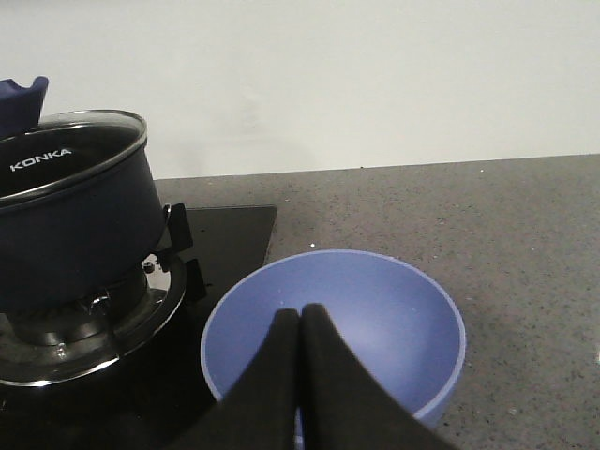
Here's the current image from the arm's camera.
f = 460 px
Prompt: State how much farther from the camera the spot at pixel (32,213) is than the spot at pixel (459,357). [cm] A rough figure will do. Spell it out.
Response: five centimetres

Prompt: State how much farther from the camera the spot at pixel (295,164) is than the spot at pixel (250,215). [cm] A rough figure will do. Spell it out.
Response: ten centimetres

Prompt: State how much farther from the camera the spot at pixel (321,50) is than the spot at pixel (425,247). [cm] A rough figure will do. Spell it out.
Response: ten centimetres

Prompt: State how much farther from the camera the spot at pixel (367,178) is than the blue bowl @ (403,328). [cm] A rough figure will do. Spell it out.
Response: twenty-seven centimetres

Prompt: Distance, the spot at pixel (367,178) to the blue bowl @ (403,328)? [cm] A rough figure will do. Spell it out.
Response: thirty centimetres

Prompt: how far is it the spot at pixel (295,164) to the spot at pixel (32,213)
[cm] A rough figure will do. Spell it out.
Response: thirty-eight centimetres

